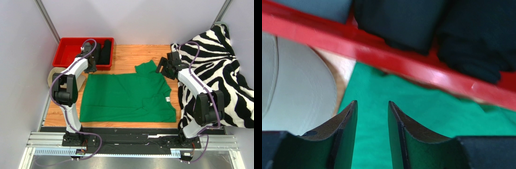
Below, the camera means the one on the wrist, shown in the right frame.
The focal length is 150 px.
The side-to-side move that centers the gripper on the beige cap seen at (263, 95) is 0.134 metres left.
